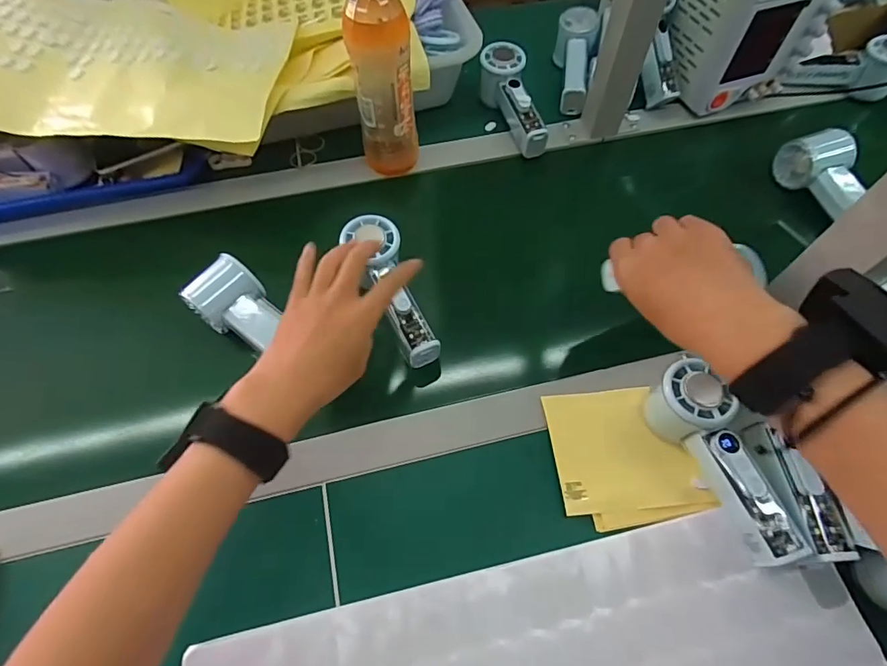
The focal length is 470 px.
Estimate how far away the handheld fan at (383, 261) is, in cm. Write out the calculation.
Endpoints: (357, 216), (438, 358)
Actual size ≈ 15.8 cm
Size in the image = √((438 − 357)² + (358 − 216)²) = 163 px
Distance = focal length × actual size ÷ size in the image = 470 × 15.8 ÷ 163 = 45.6 cm
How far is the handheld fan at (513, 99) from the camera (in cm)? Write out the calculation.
Endpoints: (493, 42), (527, 158)
Actual size ≈ 15.6 cm
Size in the image = √((527 − 493)² + (158 − 42)²) = 121 px
Distance = focal length × actual size ÷ size in the image = 470 × 15.6 ÷ 121 = 60.6 cm
